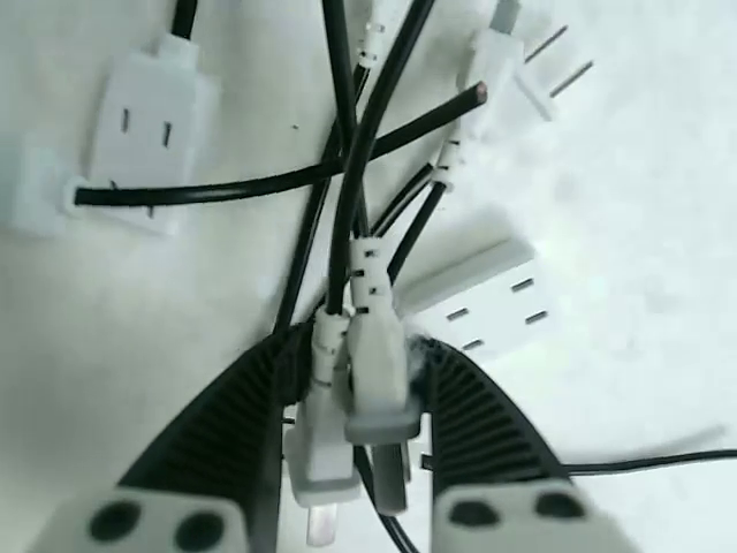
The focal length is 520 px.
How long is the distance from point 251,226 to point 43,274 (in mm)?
76

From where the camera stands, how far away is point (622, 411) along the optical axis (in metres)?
0.198

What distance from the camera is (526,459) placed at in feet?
0.288

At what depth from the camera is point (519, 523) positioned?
0.073 m

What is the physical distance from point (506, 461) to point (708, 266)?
0.135 meters

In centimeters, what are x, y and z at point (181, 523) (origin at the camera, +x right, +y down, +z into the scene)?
(-2.5, 3.5, 7.2)

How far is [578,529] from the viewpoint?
72 mm

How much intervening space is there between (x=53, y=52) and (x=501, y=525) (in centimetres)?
17.6

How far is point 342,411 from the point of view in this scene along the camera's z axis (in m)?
0.126

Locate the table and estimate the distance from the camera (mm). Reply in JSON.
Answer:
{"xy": [645, 229], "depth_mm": 176}

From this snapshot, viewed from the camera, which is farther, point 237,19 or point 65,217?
point 65,217

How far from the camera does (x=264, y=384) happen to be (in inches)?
4.34

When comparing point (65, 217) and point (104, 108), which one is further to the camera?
point (65, 217)

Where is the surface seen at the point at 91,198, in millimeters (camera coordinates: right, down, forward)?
(-81, -21, 158)

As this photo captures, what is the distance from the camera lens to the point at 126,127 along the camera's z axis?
158 millimetres

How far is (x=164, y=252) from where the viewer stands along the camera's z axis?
0.181 m

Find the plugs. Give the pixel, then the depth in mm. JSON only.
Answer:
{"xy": [374, 386], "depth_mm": 116}

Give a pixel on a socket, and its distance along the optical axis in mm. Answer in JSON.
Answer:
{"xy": [477, 293], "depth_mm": 173}

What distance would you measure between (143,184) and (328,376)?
0.273 ft
